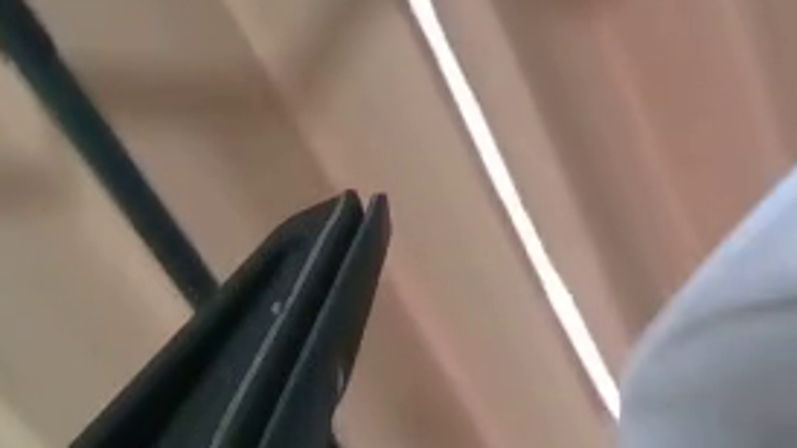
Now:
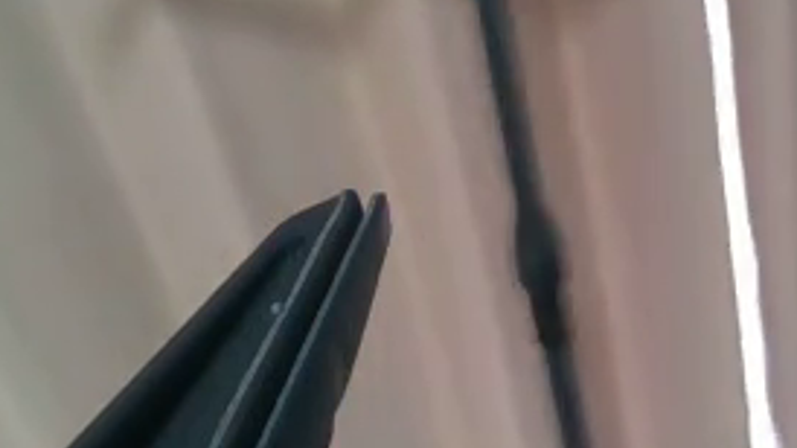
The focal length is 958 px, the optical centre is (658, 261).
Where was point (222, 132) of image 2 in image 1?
out of view
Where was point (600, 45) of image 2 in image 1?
[349, 134]
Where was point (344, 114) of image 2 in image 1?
[99, 272]
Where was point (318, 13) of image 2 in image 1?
[28, 180]
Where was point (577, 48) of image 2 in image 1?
[328, 141]
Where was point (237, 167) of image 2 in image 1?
out of view
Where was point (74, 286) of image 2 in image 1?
out of view
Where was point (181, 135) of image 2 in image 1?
out of view
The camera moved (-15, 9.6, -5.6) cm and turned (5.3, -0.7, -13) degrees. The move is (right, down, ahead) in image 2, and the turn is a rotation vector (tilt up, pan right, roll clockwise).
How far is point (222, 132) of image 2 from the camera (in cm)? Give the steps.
Same point in image 1: out of view, so can't triangulate
Depth ~ 70.6 cm
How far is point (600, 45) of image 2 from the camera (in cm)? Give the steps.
Same point in image 1: (349, 134)
Lens distortion: small
Without the rotation = (349, 134) rotated by (-5.3, 0.7, 13) degrees = (391, 159)
Parallax in x = 391 - 600 = -209 px
Pixels from centre = 391 - 658 = -267 px
Depth = (focal length * move right - pixels from centre * move ahead) / parallax = (958 * (-15) - (-267) * (-5.6)) / (-209) = (-14370 - 1495.2) / (-209) = -15865.2 / (-209) = 75.9 cm
